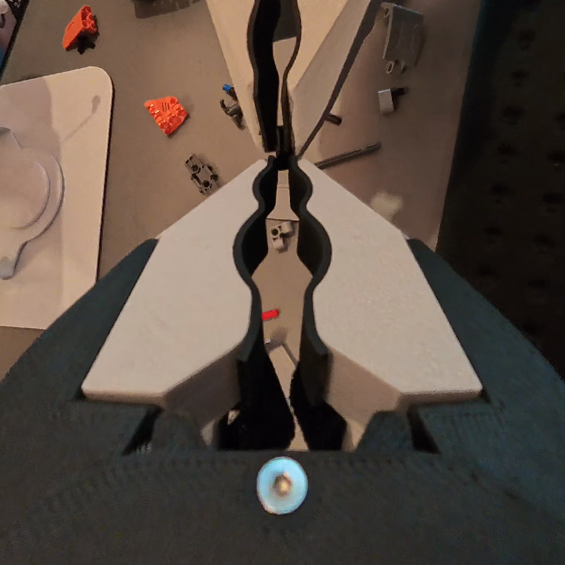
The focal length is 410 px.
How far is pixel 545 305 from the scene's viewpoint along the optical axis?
203 mm

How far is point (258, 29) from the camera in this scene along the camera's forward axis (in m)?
0.118

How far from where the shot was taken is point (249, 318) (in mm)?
78

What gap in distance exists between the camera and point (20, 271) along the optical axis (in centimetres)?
35.7

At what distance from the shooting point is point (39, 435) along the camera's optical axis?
2.50 inches

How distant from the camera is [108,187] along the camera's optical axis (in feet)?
1.075

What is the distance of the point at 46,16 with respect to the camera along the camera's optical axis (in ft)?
1.164

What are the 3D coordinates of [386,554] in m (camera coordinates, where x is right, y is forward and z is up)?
(0.011, 0.050, -0.028)

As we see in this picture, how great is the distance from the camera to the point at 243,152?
283 millimetres

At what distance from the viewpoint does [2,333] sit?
1.209 feet

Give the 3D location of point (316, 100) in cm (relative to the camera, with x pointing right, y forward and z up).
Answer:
(1.1, 12.2, 6.0)

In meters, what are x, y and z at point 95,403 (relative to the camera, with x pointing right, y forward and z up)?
(-0.029, 0.067, -0.017)
